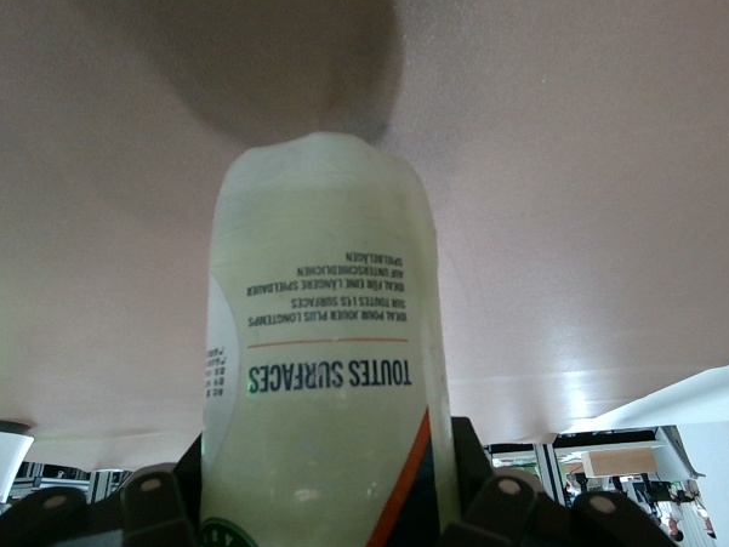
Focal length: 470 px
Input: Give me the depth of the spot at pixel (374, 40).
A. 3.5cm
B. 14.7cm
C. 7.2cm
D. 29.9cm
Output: B
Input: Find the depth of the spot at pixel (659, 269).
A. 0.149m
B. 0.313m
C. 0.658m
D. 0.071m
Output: B
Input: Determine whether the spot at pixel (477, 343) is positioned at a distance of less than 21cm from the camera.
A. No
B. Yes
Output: A
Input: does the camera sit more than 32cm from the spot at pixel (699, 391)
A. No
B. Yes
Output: B
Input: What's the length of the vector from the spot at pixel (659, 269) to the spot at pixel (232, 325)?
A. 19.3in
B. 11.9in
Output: B
